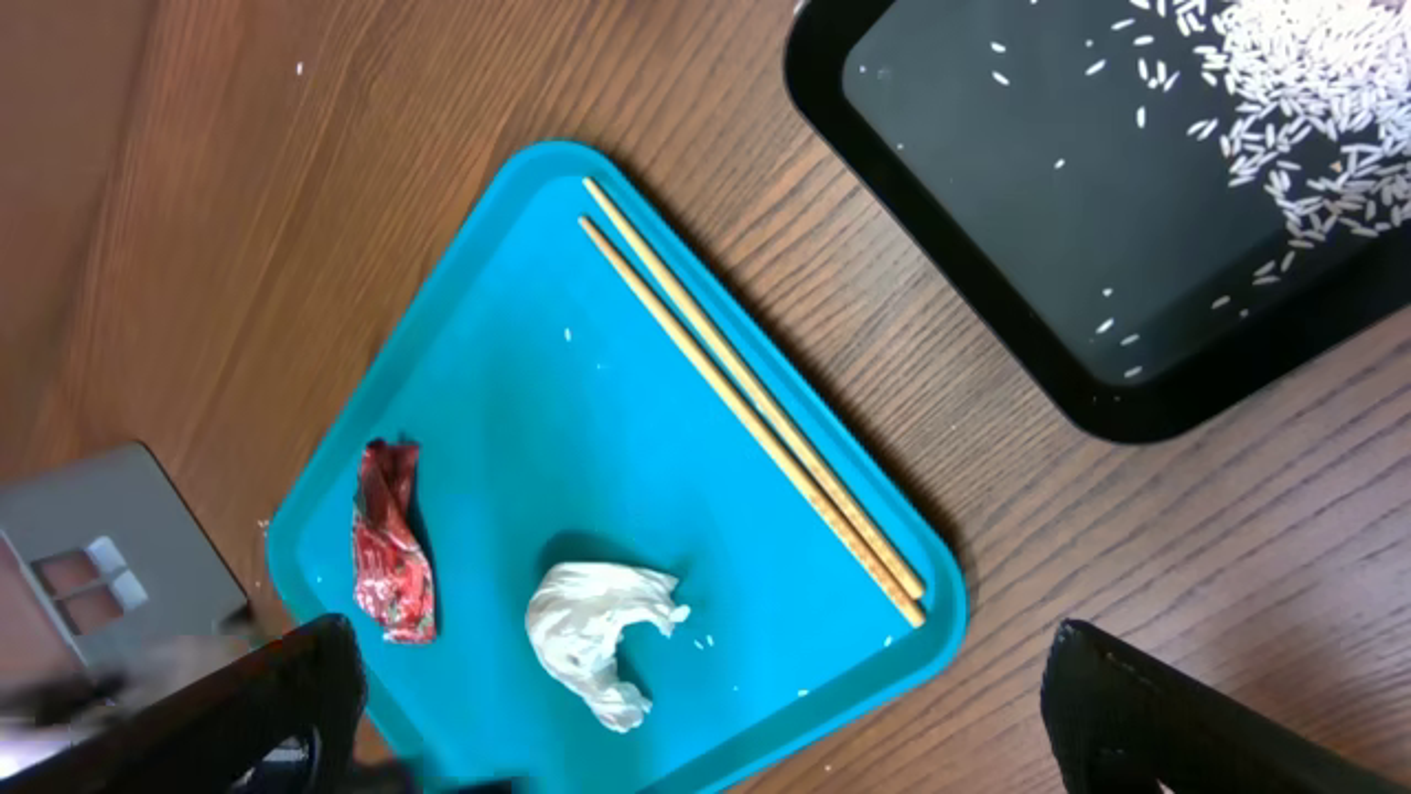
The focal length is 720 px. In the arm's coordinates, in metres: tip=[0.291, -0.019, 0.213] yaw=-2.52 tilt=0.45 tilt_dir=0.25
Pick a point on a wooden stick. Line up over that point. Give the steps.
Wooden stick: at (702, 362)
Spot straight below the gripper: (929, 345)
Gap right in the picture ≈ -0.100 m
Gap up in the picture ≈ -0.016 m
Picture right, in the arm's axes = (cos(yaw), sin(yaw)) = (cos(-2.52), sin(-2.52)) = (-0.813, -0.582)
Picture up, in the arm's axes = (-sin(yaw), cos(yaw)) = (0.582, -0.813)
Move = gap right * picture right + gap up * picture up = -0.100 * (-0.813, -0.582) + (-0.016) * (0.582, -0.813) = (0.072, 0.071) m
New position = tip + move = (0.291, -0.019) + (0.072, 0.071) = (0.363, 0.052) m
Distance to move = sqrt(0.072^2 + 0.071^2) = 0.101 m
Lined up to begin with (within 0.02 m)? 0.101 >= 0.02, so no
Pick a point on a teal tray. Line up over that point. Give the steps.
Teal tray: at (596, 462)
Spot straight below the gripper: (929, 345)
Gap right in the picture ≈ -0.162 m
Gap up in the picture ≈ -0.077 m
Picture right, in the arm's axes = (cos(yaw), sin(yaw)) = (cos(-2.52), sin(-2.52)) = (-0.813, -0.582)
Picture up, in the arm's axes = (-sin(yaw), cos(yaw)) = (0.582, -0.813)
Move = gap right * picture right + gap up * picture up = -0.162 * (-0.813, -0.582) + (-0.077) * (0.582, -0.813) = (0.087, 0.157) m
New position = tip + move = (0.291, -0.019) + (0.087, 0.157) = (0.378, 0.138) m
Distance to move = sqrt(0.087^2 + 0.157^2) = 0.179 m
Lined up to begin with (within 0.02 m)? 0.179 >= 0.02, so no
